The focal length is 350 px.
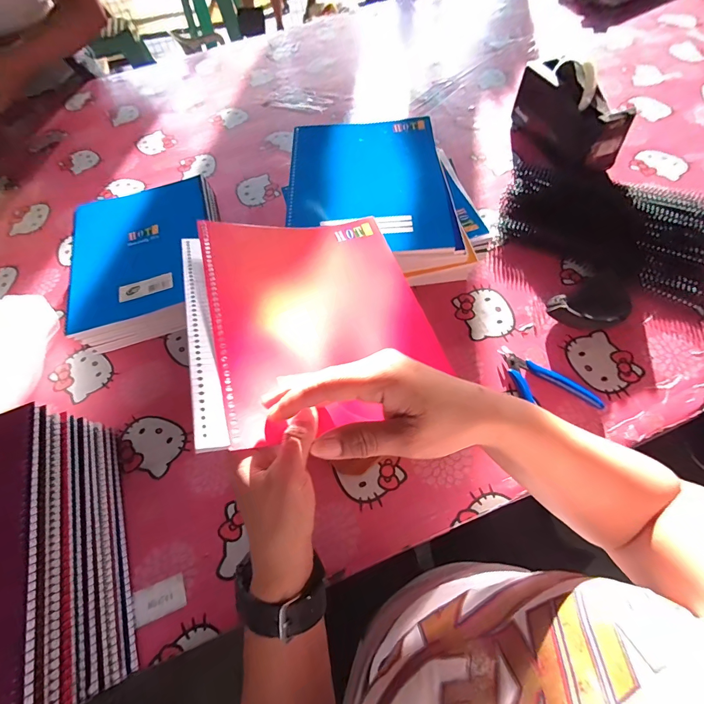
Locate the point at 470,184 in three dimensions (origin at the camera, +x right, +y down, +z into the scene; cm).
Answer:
(20.3, -28.7, 59.4)

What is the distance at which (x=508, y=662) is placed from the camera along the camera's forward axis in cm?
20.0

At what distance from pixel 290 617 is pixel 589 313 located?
18.80 inches

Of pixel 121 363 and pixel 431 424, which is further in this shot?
pixel 121 363

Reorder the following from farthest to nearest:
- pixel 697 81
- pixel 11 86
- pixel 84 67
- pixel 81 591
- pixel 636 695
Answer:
pixel 84 67 → pixel 11 86 → pixel 697 81 → pixel 81 591 → pixel 636 695

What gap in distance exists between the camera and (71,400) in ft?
1.51

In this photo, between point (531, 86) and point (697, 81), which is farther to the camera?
point (697, 81)

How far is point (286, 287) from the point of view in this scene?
34.1cm

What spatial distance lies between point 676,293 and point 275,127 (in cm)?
74.3

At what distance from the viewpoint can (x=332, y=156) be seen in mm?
478

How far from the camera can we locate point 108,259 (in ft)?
1.59

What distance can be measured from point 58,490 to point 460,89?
36.87 inches

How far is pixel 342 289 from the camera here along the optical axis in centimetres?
35.5

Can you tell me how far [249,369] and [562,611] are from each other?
10.12 inches

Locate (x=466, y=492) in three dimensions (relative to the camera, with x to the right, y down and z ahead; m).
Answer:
(0.126, 0.155, 0.381)

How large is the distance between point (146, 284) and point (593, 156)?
686mm

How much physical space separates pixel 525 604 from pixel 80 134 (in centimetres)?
108.1

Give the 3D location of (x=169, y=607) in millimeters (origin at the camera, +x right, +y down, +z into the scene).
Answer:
(-184, 257, 348)

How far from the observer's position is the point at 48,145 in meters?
0.74

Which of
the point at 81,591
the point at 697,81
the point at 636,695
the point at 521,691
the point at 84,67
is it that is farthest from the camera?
the point at 84,67

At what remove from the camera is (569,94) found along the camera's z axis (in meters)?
0.55

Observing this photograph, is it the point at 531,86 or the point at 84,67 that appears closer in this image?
the point at 531,86

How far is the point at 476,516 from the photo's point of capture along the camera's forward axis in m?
0.37
